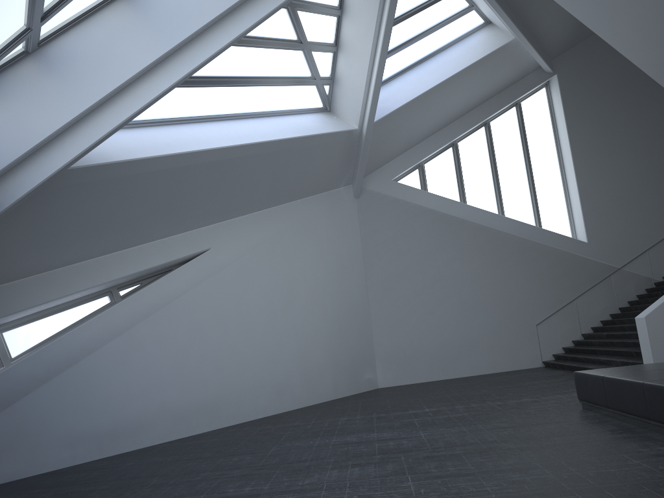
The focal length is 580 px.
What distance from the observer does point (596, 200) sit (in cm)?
1902

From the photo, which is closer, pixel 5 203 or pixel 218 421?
pixel 5 203

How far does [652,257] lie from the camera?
19.1 meters

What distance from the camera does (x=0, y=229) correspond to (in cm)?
823

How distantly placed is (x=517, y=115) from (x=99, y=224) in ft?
48.7

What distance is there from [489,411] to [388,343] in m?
7.02

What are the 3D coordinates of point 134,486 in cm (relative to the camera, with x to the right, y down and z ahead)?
(-234, 282, 682)

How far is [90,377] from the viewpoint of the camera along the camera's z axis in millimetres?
9299

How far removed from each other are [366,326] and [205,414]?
641 cm

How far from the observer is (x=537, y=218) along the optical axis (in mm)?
18997

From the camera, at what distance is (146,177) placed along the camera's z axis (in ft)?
32.9

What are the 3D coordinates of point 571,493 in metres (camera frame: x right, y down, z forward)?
(1.96, 2.00, 4.71)

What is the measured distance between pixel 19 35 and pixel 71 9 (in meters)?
0.90

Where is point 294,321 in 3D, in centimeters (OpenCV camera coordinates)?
(-91, 173, 1378)

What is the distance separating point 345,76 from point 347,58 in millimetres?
508

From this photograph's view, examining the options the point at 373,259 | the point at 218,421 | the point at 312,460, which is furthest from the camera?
the point at 373,259

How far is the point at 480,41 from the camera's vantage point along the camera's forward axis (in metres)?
17.3

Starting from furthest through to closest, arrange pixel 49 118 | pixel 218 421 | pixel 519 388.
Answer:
pixel 519 388
pixel 218 421
pixel 49 118

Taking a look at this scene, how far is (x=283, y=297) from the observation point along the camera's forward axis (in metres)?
13.6

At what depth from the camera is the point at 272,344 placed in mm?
12994

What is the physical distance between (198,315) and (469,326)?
29.6 ft

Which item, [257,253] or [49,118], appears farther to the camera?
[257,253]

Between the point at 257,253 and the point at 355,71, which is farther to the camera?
the point at 355,71
